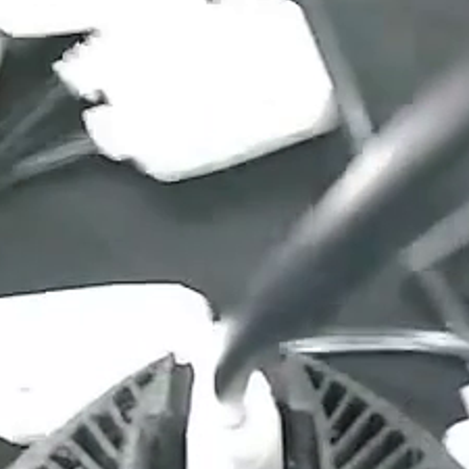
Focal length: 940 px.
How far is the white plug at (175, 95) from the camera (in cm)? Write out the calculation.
True size ≈ 6.2 cm
Endpoints: (86, 128), (315, 46)
Apparent size = √((315 − 86)² + (128 − 46)²) = 243 px
Distance from the camera = focal length × true size ÷ apparent size = 940 × 6.2 ÷ 243 = 24.0 cm
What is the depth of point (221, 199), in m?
0.240
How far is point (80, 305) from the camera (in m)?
0.215
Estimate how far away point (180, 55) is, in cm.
23.3
